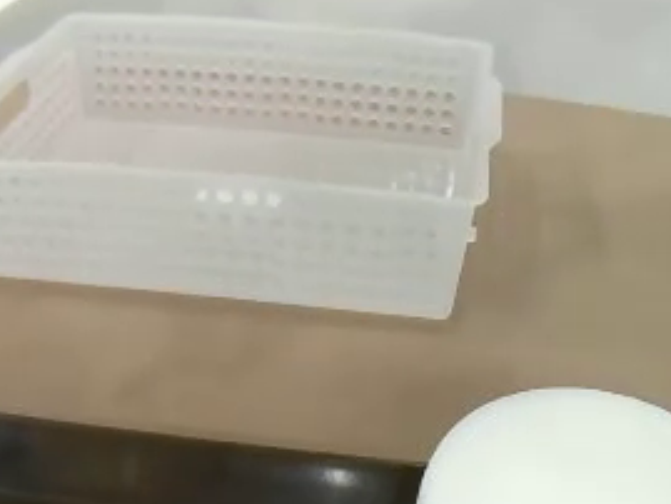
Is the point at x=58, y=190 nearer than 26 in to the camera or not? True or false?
true
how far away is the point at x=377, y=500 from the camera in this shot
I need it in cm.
32.5 cm
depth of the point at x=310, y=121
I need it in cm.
59.6 cm
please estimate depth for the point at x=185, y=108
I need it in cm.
59.9 cm
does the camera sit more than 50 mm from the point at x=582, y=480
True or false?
true
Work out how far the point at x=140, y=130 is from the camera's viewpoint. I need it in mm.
597 mm
